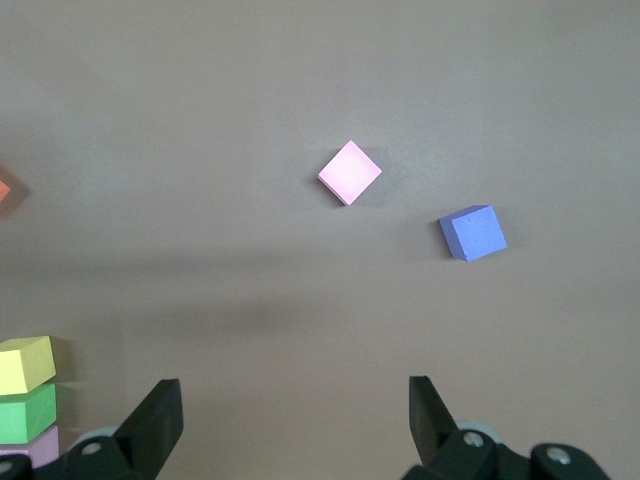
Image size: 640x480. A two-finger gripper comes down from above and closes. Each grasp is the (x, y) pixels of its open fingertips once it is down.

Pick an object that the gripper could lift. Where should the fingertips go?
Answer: [[328, 154], [368, 194]]

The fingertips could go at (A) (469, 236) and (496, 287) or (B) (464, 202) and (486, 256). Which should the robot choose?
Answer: B

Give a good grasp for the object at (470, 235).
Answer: [[458, 204], [481, 259]]

